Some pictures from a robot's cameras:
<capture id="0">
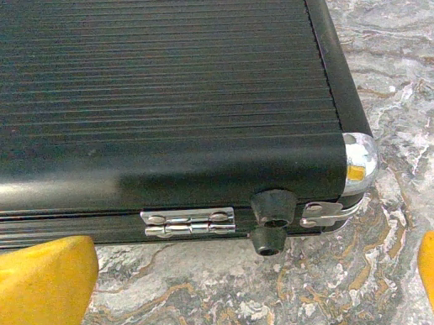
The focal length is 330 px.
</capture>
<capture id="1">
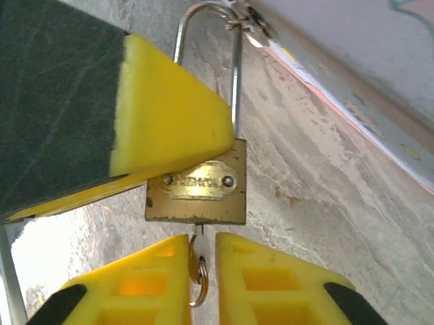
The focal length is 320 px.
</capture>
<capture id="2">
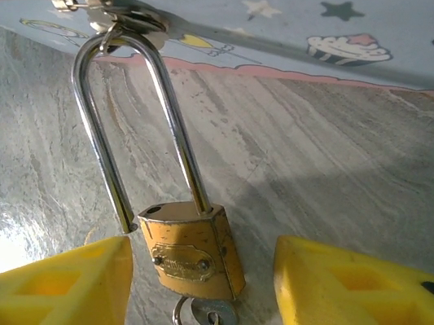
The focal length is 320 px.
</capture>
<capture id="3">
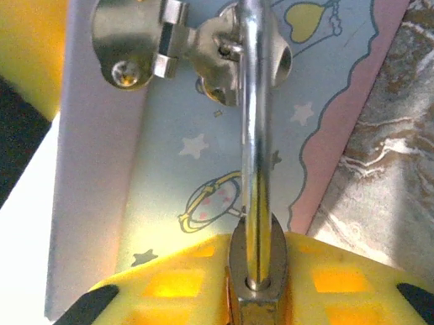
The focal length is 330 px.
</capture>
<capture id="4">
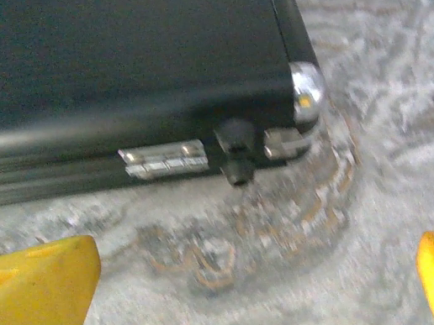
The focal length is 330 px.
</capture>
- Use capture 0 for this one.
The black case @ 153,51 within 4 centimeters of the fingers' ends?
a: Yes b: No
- b
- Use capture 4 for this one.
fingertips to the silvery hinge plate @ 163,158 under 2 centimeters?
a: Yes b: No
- b
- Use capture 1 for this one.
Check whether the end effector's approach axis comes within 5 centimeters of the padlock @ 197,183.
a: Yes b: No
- a
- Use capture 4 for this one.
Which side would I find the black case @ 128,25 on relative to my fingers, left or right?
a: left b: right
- a
